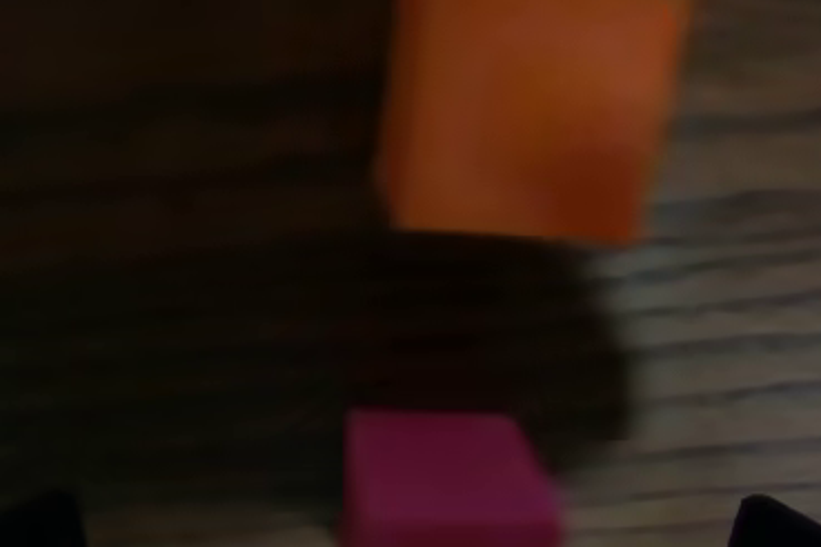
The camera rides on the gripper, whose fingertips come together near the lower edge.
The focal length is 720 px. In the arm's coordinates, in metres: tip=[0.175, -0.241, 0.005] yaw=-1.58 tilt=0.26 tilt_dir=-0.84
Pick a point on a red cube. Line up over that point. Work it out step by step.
Red cube: at (450, 496)
Spot straight below the gripper: (399, 539)
Offset right in the picture ≈ 0.006 m
Offset up in the picture ≈ 0.010 m
Picture right, in the arm's axes = (cos(yaw), sin(yaw)) = (cos(-1.58), sin(-1.58)) = (-0.009, -1.000)
Picture up, in the arm's axes = (-sin(yaw), cos(yaw)) = (1.000, -0.009)
Move = offset right × picture right + offset up × picture up = 0.006 × (-0.009, -1.000) + 0.010 × (1.000, -0.009) = (0.010, -0.006) m
Goal = tip + move = (0.175, -0.241) + (0.010, -0.006) = (0.185, -0.247) m
Length of the move = √(0.010² + (-0.006)²) = 0.012 m
Lined up to begin with (within 0.02 m)? 0.012 < 0.02, so yes
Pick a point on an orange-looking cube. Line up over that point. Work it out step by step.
Orange-looking cube: at (535, 52)
Spot straight below the gripper: (399, 539)
Offset right in the picture ≈ 0.012 m
Offset up in the picture ≈ 0.062 m
Picture right, in the arm's axes = (cos(yaw), sin(yaw)) = (cos(-1.58), sin(-1.58)) = (-0.009, -1.000)
Picture up, in the arm's axes = (-sin(yaw), cos(yaw)) = (1.000, -0.009)
Move = offset right × picture right + offset up × picture up = 0.012 × (-0.009, -1.000) + 0.062 × (1.000, -0.009) = (0.062, -0.013) m
Goal = tip + move = (0.175, -0.241) + (0.062, -0.013) = (0.237, -0.254) m
Length of the move = √(0.062² + (-0.013)²) = 0.063 m
Lined up to begin with (within 0.02 m)? 0.063 ≥ 0.02, so no
